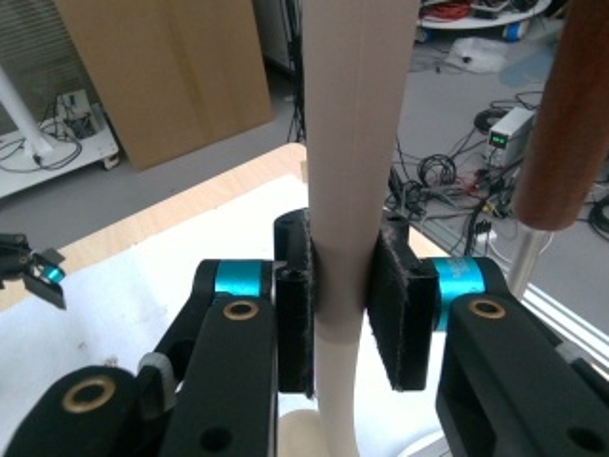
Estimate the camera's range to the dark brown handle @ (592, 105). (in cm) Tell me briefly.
Measured from the camera, the dark brown handle @ (592, 105) is 8.9 cm away.
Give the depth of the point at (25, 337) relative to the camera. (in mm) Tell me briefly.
Along the camera's viewing axis, the point at (25, 337) is 497 mm out.
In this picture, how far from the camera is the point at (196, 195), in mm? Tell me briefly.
In this image, the depth of the point at (196, 195) is roughly 686 mm.
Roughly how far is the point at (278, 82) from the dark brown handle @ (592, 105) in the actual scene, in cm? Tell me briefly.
Straight-line distance, the point at (278, 82) to the dark brown handle @ (592, 105): 248.1 cm.
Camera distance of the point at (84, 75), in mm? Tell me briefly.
Looking through the camera, the point at (84, 75) is about 2288 mm away.
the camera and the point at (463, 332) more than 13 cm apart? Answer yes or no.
No
